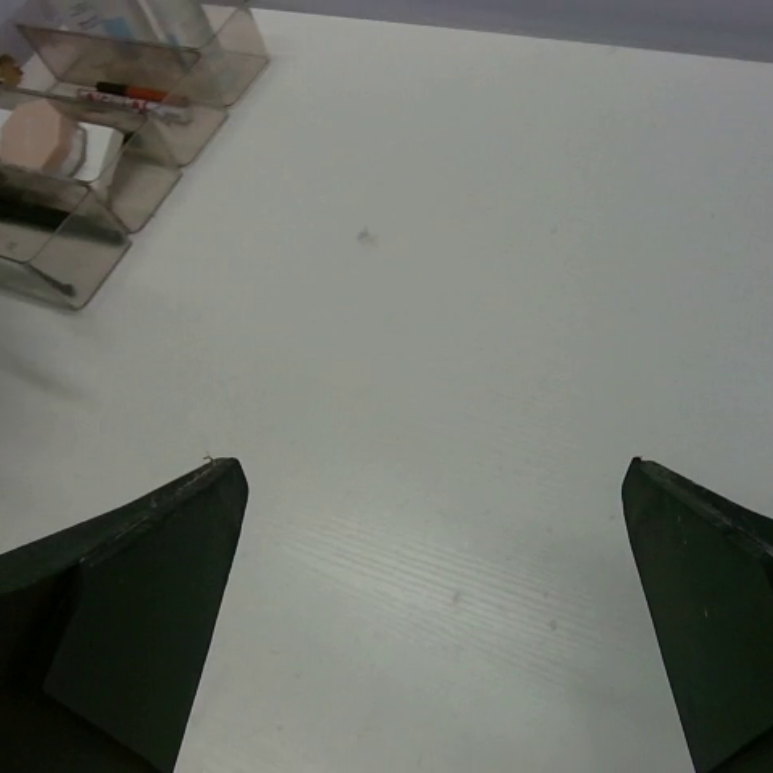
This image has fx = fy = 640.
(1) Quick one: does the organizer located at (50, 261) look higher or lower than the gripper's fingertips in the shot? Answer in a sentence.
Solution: The organizer located at (50, 261) is higher in the shot.
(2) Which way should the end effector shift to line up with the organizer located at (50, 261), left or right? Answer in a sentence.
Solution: I'm going with left.
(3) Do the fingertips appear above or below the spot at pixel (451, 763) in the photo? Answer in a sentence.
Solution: The fingertips appear above the spot at pixel (451, 763) in the photo.
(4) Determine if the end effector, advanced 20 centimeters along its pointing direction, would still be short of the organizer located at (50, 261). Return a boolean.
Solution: true
